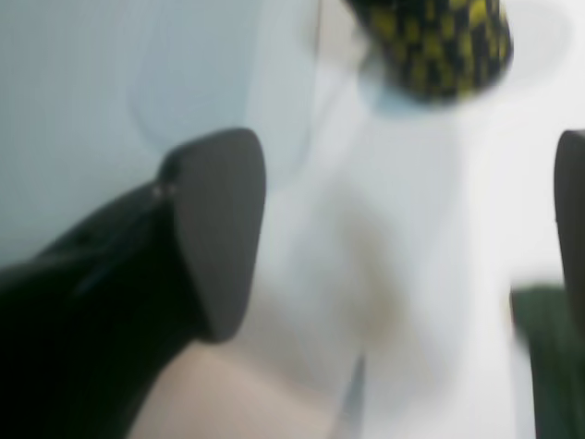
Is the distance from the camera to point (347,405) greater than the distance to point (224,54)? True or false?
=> False
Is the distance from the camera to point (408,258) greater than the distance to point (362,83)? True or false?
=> False
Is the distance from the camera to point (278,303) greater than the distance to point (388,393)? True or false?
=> True
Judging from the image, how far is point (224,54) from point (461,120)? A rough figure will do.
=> Roughly 21 cm
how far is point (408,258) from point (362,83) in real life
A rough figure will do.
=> Roughly 13 cm
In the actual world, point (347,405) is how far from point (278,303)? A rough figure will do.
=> Roughly 8 cm
